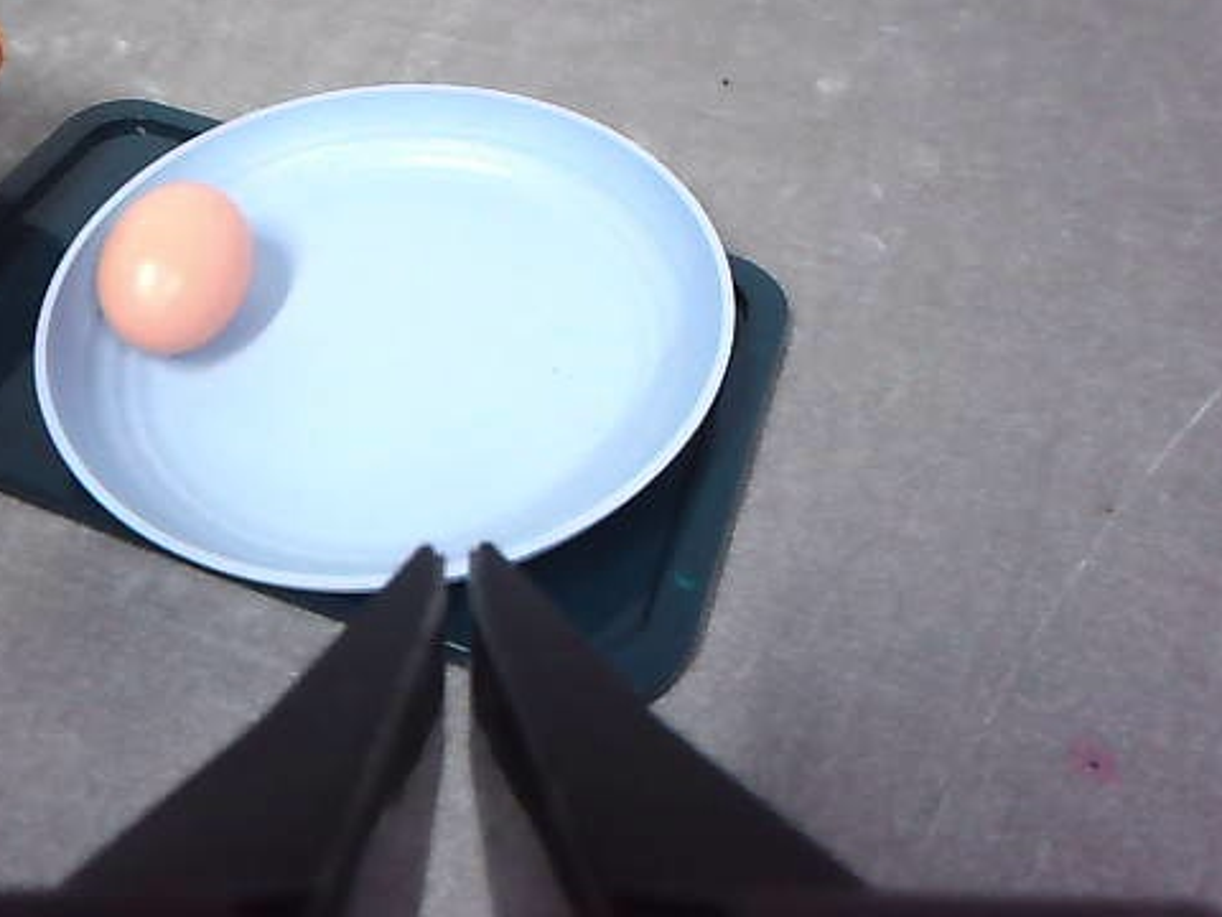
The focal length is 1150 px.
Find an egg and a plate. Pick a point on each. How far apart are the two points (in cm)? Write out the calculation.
Egg: pixel (179, 253), depth ≈ 33.1 cm
Plate: pixel (472, 350), depth ≈ 34.8 cm
Difference in the image plane ≈ 8.9 cm
Depth difference = 34.8 - 33.1 = 1.7 cm
Distance = √(difference in the image plane² + depth difference²) = √(8.9² + 1.7²) = 9.1 cm
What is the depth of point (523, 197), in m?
0.385
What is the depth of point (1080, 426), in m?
0.336
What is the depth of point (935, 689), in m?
0.282
